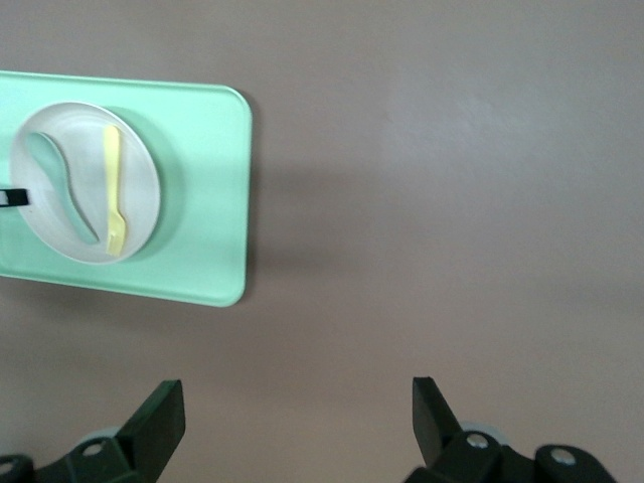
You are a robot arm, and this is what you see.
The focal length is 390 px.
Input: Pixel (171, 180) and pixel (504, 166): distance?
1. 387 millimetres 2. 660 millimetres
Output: 1.
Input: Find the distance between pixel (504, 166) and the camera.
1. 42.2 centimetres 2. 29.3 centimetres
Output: 1.
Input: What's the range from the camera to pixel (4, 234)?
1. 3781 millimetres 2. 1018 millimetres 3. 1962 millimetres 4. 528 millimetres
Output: 4.
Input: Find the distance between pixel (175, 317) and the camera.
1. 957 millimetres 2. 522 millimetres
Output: 2.
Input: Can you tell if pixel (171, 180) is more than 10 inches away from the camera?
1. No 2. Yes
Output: 2.
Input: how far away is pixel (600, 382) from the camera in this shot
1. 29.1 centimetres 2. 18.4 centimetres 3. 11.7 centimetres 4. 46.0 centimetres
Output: 4.
